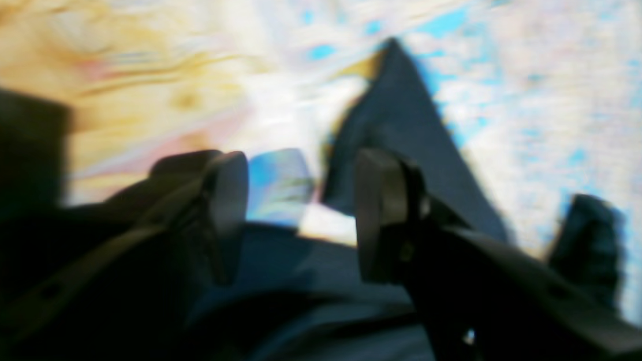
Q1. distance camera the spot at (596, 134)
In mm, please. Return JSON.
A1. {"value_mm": 404}

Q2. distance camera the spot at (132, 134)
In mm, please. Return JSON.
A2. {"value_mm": 110}

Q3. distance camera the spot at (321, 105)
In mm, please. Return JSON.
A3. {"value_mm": 157}

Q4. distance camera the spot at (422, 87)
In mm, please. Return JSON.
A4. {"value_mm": 202}

